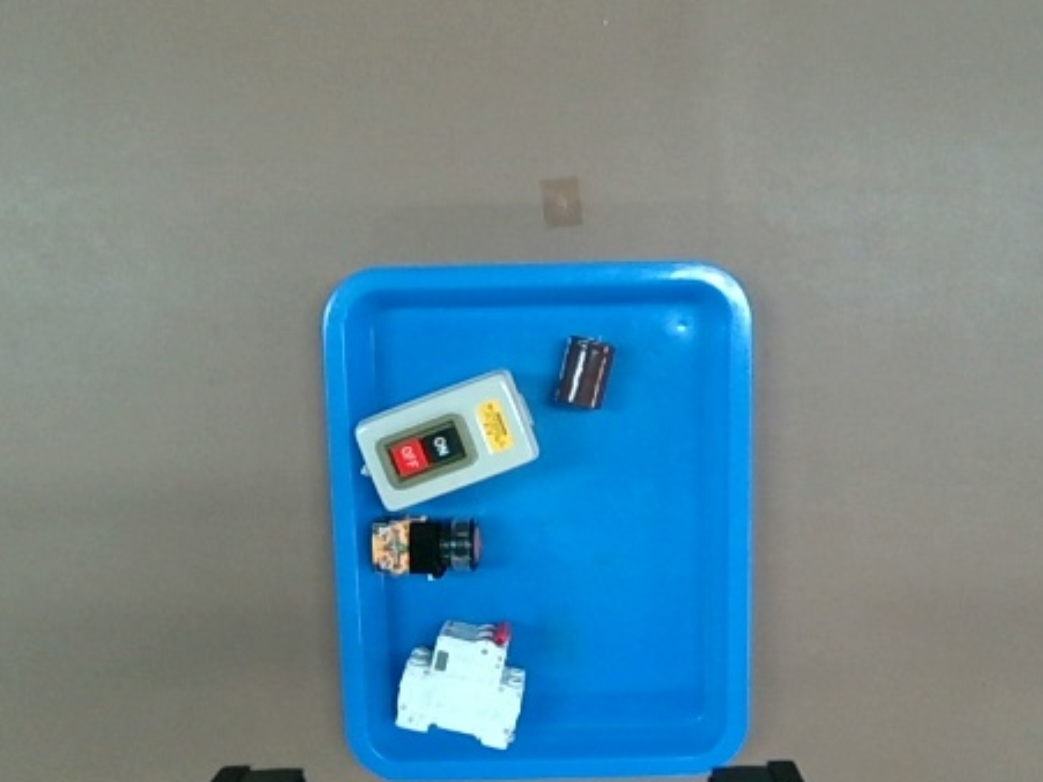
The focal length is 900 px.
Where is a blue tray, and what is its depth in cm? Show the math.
Pixel: (616, 570)
Endpoints: (537, 267), (537, 776)
Size in the image = 776 - 267 = 509 px
True size ~ 32.8 cm
Depth = focal length * true size / size in the image = 900 * 32.8 / 509 = 58.0 cm
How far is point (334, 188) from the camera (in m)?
0.564
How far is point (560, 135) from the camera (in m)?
0.561
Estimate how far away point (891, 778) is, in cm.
62.7
